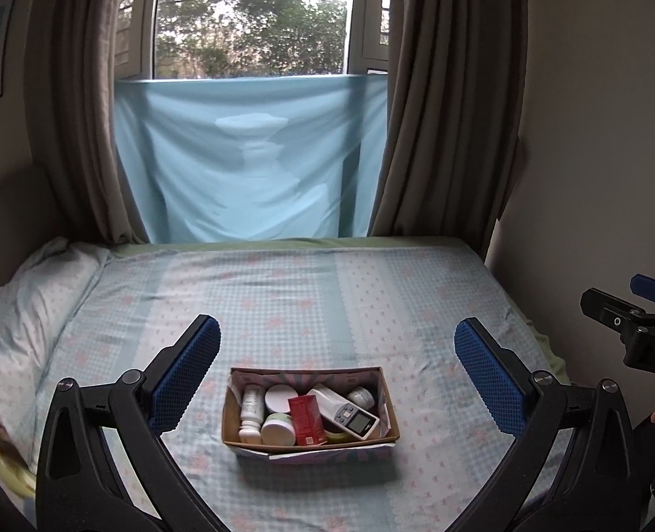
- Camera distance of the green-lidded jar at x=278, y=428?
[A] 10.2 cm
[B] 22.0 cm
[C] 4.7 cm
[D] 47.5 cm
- [D] 47.5 cm
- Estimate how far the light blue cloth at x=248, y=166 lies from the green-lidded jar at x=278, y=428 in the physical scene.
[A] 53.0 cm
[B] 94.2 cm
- [B] 94.2 cm
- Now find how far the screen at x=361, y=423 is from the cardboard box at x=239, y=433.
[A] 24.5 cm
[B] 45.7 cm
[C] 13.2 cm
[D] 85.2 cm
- [A] 24.5 cm
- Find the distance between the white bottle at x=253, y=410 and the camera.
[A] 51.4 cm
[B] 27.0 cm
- [A] 51.4 cm
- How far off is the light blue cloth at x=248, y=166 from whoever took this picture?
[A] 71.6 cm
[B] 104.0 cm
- [B] 104.0 cm
